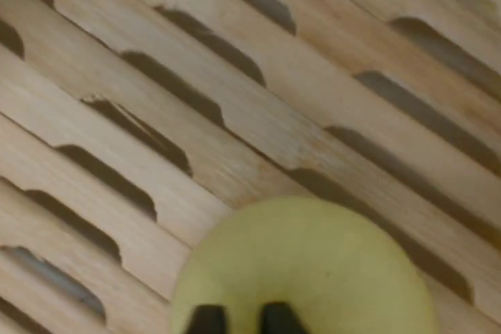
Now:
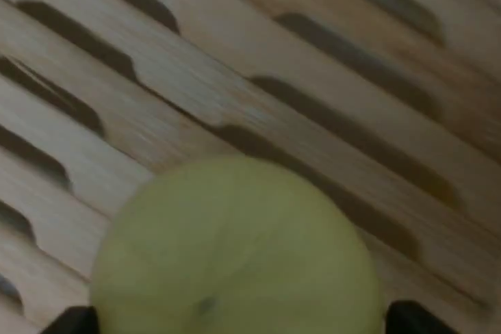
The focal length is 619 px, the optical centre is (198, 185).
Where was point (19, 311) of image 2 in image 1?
[102, 322]
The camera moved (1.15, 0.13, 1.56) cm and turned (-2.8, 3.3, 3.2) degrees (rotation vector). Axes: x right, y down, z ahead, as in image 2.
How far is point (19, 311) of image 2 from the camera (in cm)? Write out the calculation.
Same point in image 1: (102, 322)
Lens distortion: small
Corrected for the turn = (102, 322) rotated by (2.8, -3.3, -3.2) degrees = (73, 298)
Disparity in x = 73 - 19 = 54 px
Pixels from centre = 73 - 198 = -125 px
Depth = (focal length × move right - pixels from centre × move ahead) / disparity = (619 × 1.15 - (-125) × 1.56) / 54 = (711.85 - (-195)) / 54 = 906.85 / 54 = 16.8 cm
